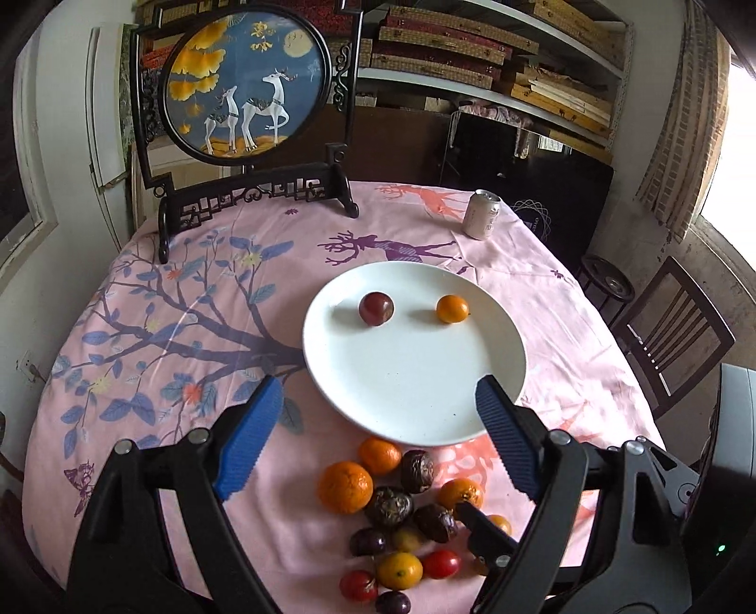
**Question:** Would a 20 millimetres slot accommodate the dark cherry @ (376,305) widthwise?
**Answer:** No

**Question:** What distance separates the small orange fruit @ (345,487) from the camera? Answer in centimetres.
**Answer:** About 18.8 centimetres

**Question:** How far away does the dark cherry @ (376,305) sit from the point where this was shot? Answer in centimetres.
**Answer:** About 32.8 centimetres

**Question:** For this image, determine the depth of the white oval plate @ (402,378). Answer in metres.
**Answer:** About 0.300 metres

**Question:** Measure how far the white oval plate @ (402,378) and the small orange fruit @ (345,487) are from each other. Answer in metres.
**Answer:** About 0.137 metres

